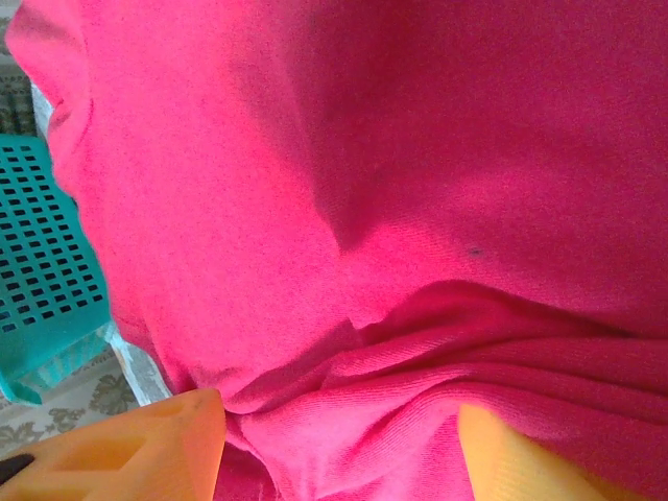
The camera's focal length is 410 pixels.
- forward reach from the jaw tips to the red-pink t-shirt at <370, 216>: 1.0 inches.
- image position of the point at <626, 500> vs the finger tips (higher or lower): Lower.
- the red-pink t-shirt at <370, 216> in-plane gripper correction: Right 0.3 inches, up 1.4 inches.
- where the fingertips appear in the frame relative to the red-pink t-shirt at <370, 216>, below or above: Below.
